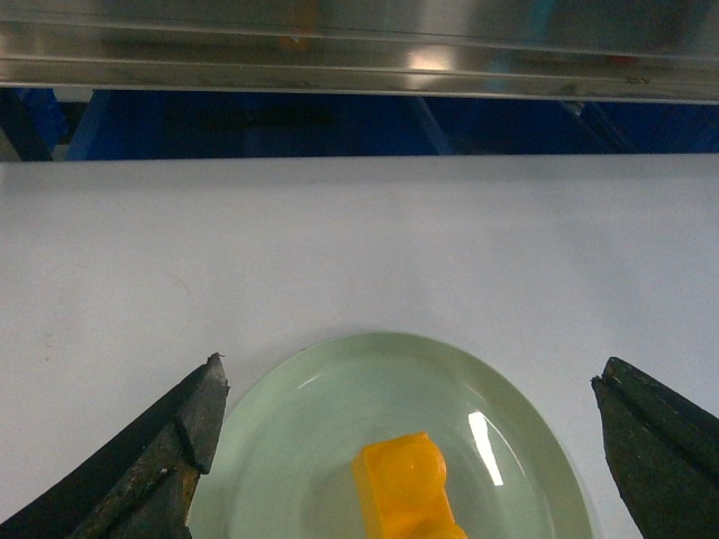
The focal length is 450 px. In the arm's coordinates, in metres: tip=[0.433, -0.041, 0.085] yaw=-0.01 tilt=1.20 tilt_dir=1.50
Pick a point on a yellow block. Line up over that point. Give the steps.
Yellow block: pixel (410, 489)
Going straight down, the gripper lands at: (348, 510)
Error right in the picture ≈ 0.019 m
Error up in the picture ≈ -0.002 m
Picture right, in the arm's axes = (cos(yaw), sin(yaw)) = (cos(-0.01), sin(-0.01)) = (1.000, -0.010)
Picture up, in the arm's axes = (-sin(yaw), cos(yaw)) = (0.010, 1.000)
Move = error right × picture right + error up × picture up = 0.019 × (1.000, -0.010) + (-0.002) × (0.010, 1.000) = (0.019, -0.002) m
Goal = tip + move = (0.433, -0.041) + (0.019, -0.002) = (0.452, -0.043) m
Length of the move = √(0.019² + (-0.002)²) = 0.019 m
Already lined up (within 0.02 m)? 0.019 < 0.02, so yes
